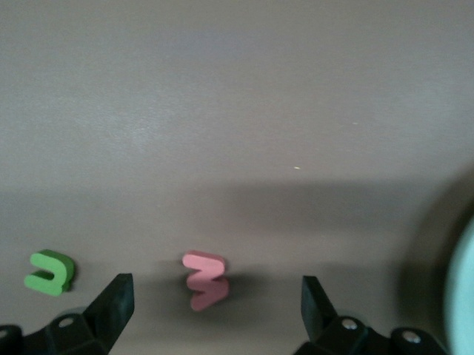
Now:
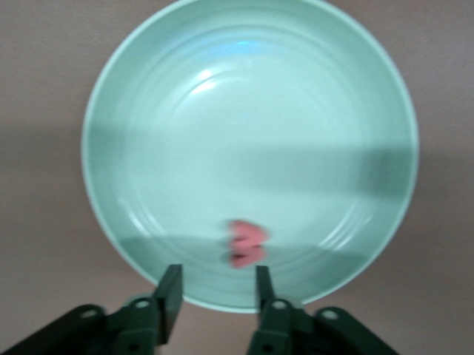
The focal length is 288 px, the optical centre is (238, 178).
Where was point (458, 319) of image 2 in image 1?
out of view
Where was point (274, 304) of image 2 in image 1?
on the gripper
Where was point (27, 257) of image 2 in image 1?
out of view
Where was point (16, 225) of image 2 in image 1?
out of view
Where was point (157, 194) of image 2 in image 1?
out of view
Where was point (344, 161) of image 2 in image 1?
out of view
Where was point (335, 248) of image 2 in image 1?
out of view
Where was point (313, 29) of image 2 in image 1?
out of view
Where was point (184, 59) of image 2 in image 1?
out of view
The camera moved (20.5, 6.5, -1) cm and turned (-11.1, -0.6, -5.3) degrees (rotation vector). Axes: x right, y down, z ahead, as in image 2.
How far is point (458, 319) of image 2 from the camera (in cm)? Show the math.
Same point in image 1: out of view, so can't triangulate
Depth by eye ≈ 21.8 cm
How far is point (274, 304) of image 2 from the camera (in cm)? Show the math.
Same point in image 1: it moves with the camera, so can't triangulate
Depth by eye ≈ 11.7 cm
